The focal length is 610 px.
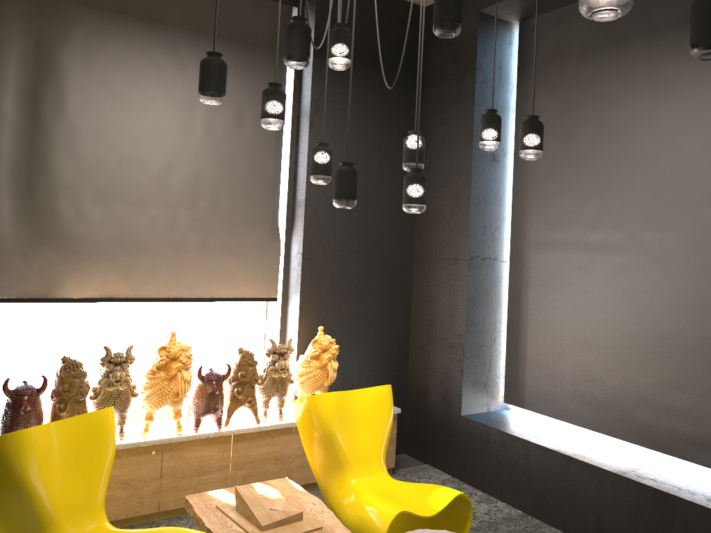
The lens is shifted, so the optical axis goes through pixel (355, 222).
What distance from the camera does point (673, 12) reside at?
3.99 m

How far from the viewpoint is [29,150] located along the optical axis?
395 cm

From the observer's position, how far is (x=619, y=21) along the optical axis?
4.32 meters

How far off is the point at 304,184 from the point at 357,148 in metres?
0.59

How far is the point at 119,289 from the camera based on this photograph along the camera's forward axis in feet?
14.0

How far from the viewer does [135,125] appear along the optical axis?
432 cm

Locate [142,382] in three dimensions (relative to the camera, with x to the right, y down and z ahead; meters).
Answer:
(-1.32, 0.99, 3.80)

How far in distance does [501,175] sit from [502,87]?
0.73 metres

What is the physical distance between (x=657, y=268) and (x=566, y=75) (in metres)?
1.62

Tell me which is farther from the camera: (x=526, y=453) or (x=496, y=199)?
(x=496, y=199)

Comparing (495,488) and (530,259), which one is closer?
(495,488)

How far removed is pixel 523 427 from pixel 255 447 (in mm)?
1949

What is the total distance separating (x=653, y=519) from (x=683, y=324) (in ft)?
3.78

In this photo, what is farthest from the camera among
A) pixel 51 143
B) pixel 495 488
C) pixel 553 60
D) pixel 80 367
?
pixel 553 60

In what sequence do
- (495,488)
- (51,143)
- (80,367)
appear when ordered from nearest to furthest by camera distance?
(80,367), (51,143), (495,488)

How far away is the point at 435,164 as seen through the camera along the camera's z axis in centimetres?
523

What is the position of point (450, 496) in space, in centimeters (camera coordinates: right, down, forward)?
(53, 151, 338)

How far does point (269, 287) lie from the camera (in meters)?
4.87

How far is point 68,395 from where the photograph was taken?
3.46 meters

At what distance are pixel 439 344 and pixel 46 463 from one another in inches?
121

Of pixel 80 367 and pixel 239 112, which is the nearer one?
pixel 80 367

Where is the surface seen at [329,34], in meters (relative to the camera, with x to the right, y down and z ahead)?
(-0.14, -0.97, 3.19)

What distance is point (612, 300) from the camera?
13.9 feet
